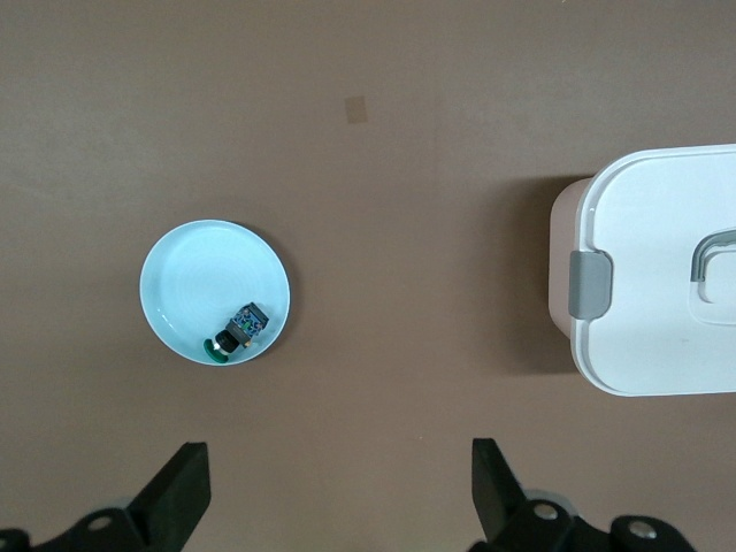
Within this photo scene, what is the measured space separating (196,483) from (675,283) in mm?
426

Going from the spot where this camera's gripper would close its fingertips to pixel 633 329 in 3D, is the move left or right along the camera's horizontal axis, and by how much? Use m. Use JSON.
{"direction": "right", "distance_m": 0.252}

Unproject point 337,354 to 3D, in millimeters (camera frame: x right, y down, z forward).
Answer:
(-45, 97, 583)

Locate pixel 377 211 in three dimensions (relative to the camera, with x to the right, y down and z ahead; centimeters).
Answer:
(0.7, -8.5, 54.6)

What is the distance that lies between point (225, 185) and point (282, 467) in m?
0.386

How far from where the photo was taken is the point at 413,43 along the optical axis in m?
0.508

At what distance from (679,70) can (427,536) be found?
0.684m

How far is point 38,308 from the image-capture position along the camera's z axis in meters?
0.570

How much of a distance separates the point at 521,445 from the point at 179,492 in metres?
0.572

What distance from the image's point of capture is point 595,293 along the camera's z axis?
40.4cm

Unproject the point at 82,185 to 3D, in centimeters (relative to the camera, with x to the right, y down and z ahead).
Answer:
(-35.4, -11.6, 54.0)

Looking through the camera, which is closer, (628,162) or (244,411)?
(628,162)

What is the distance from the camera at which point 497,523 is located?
0.117 meters

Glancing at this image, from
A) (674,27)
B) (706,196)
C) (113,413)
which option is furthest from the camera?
(113,413)

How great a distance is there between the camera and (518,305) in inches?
22.43

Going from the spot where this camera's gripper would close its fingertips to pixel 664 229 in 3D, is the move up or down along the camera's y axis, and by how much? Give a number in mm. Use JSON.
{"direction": "up", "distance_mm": 108}

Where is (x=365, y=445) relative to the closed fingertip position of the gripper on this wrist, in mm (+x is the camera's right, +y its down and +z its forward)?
(1, 163, 445)

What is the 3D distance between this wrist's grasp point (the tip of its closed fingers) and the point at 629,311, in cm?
34.7

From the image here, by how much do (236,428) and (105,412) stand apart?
0.179m

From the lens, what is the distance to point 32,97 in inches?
20.45

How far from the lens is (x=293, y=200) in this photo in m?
0.544

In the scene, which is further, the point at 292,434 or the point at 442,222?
the point at 292,434

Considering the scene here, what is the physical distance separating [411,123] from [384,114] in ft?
0.108

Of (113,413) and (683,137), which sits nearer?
(683,137)

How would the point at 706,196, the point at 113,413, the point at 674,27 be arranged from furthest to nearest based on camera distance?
the point at 113,413 > the point at 674,27 > the point at 706,196

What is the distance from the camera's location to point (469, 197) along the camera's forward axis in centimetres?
54.3

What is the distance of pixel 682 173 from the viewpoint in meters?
0.382
